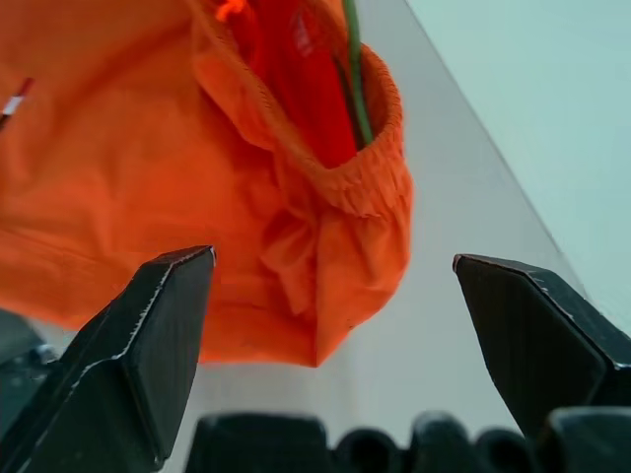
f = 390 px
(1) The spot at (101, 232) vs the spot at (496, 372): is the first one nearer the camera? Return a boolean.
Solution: False
